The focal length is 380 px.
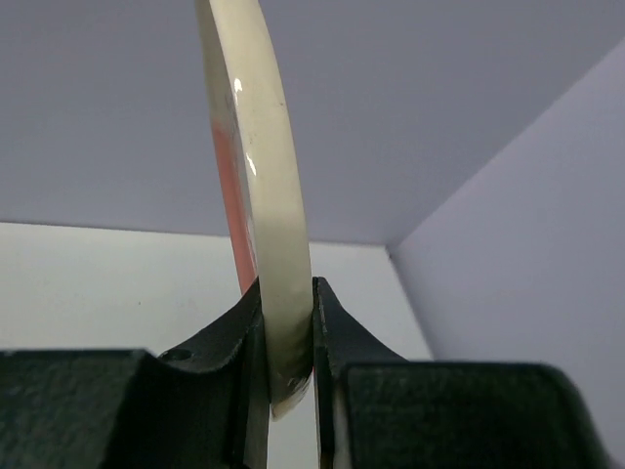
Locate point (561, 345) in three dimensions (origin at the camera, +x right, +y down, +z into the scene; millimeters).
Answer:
(450, 195, 681)

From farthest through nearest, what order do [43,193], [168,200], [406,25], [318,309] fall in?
[168,200], [43,193], [406,25], [318,309]

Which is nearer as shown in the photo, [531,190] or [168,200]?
[168,200]

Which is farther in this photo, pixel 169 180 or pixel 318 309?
pixel 169 180

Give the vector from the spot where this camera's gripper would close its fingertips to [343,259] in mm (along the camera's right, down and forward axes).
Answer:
(81, 35, 753)

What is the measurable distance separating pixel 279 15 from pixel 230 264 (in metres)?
0.456

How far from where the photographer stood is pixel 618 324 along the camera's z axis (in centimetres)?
61.2

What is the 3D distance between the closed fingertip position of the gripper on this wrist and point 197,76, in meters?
0.412

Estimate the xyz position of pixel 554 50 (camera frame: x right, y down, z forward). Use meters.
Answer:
(0.381, -0.292, 0.592)

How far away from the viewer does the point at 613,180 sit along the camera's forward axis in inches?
24.46

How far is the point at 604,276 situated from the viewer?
2.063 feet

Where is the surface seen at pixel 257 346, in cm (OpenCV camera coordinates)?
(-1.2, 2.5, 8.8)

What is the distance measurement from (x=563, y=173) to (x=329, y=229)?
466mm

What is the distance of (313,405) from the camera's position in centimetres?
65.8

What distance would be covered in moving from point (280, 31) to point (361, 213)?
1.525 ft

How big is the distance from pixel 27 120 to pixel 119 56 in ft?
0.487

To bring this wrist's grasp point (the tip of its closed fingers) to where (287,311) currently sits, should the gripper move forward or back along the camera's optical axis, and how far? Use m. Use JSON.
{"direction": "back", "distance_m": 0.049}

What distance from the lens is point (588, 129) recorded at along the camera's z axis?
654mm

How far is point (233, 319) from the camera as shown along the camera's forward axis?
9.8 cm

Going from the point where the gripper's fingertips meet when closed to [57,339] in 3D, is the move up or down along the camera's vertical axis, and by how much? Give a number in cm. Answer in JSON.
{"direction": "down", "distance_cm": 12.9}

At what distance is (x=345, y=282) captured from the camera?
86.1 centimetres

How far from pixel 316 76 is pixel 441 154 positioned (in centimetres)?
33.9

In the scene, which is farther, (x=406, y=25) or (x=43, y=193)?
(x=43, y=193)

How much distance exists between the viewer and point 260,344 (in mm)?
94

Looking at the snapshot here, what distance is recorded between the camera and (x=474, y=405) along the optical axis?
31 mm

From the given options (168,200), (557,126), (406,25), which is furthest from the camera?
(557,126)

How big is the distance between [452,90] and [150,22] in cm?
44.5
